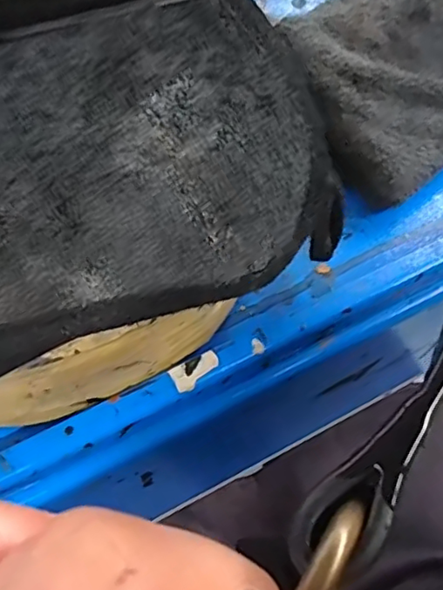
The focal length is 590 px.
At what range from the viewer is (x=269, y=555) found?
40.3cm

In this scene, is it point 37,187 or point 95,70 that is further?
point 95,70

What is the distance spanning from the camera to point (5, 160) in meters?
0.137

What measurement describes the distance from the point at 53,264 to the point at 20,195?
0.017m

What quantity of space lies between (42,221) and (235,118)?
5.6 cm

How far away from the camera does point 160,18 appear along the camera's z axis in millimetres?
170

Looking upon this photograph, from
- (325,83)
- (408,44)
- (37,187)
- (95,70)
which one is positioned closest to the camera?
(37,187)

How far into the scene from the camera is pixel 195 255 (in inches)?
5.50

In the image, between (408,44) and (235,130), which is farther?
(408,44)

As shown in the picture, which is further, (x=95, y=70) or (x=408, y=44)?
(x=408, y=44)

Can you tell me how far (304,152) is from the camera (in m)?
0.154

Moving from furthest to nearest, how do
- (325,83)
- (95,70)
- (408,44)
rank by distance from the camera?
(408,44) → (325,83) → (95,70)

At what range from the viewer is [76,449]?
16.5 centimetres

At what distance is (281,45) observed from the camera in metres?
0.169

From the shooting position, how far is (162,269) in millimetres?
137

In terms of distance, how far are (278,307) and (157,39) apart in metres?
0.091

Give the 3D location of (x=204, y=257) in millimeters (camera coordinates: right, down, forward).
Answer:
(-4, -9, 141)

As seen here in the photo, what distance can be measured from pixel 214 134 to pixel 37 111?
44 mm

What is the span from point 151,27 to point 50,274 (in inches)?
3.20

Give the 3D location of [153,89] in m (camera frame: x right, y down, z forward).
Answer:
(-0.017, -0.052, 0.153)

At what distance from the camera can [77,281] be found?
0.130 metres

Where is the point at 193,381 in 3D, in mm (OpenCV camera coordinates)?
(-9, 26, 174)

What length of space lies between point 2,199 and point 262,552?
1.146 ft
